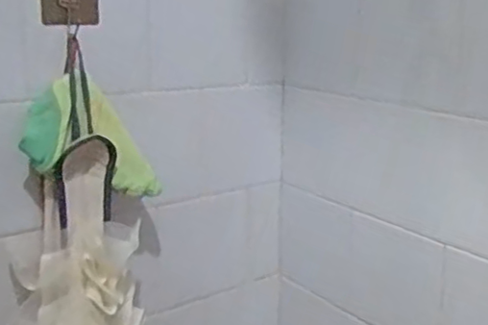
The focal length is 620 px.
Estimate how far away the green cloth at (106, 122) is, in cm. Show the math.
Endpoints: (62, 76), (139, 196)
Actual size: about 15.7 cm
Size in the image = sqrt((139 - 62)^2 + (196 - 76)^2) = 143 px
Distance from the camera = focal length * actual size / size in the image = 620 * 15.7 / 143 = 68.1 cm
